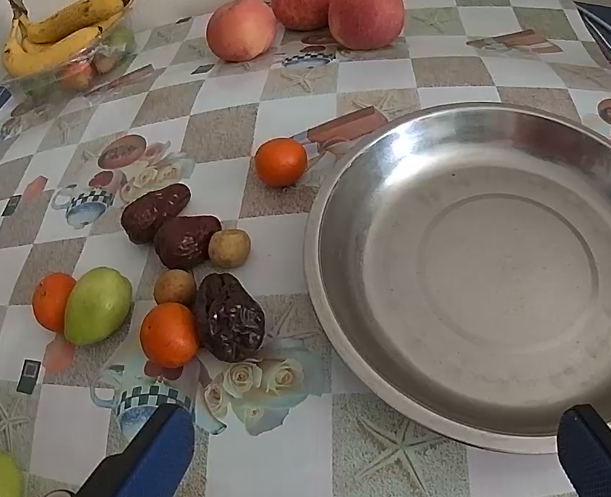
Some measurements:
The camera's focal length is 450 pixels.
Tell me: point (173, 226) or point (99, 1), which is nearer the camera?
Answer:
point (173, 226)
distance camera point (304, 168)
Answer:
29.7 centimeters
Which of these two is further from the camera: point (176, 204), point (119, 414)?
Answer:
point (176, 204)
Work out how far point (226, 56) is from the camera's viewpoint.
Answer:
41.7 centimeters
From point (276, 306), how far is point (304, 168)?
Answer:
9.8 centimeters
